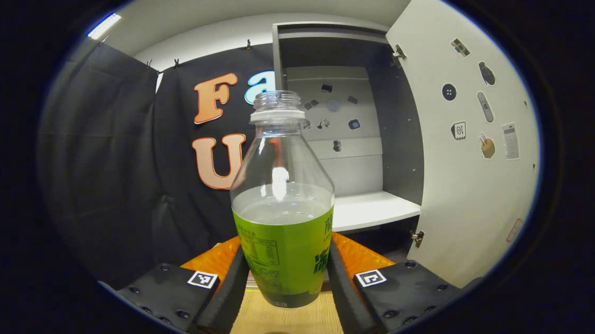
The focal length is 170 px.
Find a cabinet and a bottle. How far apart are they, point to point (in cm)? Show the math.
Cabinet: at (351, 134), depth ≈ 61.7 cm
Bottle: at (282, 213), depth ≈ 7.7 cm
Offset across the image ≈ 28.4 cm
Depth offset = 61.7 − 7.7 = 54.0 cm
Straight-line distance = √(offset across the image² + depth offset²) = √(28.4² + 54.0²) = 61.0 cm
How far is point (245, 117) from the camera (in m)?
0.801
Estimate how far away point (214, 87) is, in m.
0.827
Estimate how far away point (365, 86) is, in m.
0.621
